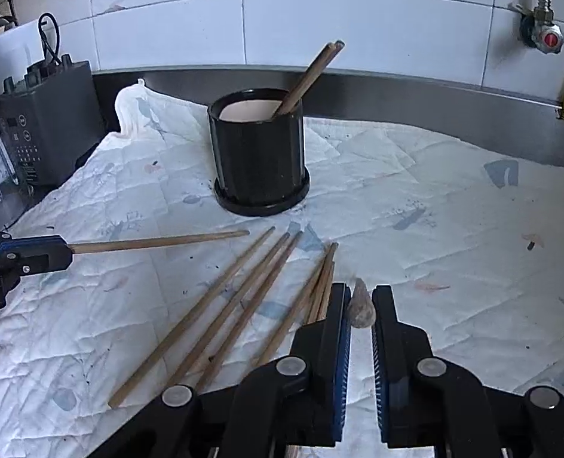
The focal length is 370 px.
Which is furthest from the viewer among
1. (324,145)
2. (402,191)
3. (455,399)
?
(324,145)

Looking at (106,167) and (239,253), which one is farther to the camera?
(106,167)

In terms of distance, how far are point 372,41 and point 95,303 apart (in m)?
0.431

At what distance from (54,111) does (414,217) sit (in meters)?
0.520

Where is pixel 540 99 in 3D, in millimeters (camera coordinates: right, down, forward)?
(318, -161, 353)

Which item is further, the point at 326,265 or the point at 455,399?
the point at 326,265

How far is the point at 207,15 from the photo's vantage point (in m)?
0.462

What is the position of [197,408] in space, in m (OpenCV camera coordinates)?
(-0.020, 0.038, 0.071)

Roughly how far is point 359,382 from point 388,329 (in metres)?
0.172

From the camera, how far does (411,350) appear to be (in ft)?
0.273

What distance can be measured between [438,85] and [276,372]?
41.6 cm

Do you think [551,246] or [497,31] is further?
[497,31]

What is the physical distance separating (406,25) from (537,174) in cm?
24.9

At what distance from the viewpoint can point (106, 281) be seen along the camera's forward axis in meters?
0.337

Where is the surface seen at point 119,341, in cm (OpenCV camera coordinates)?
(-14.3, 9.6, 28.3)

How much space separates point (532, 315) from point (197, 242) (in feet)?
1.063

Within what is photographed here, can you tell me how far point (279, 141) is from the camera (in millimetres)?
355

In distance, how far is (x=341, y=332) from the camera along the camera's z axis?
94 millimetres

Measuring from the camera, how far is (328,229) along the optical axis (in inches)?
14.67

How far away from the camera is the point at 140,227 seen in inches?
15.66

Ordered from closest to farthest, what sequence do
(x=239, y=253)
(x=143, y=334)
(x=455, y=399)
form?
(x=455, y=399) < (x=143, y=334) < (x=239, y=253)

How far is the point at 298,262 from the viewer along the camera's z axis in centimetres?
34.0

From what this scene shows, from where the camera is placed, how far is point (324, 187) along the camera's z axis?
43.0cm
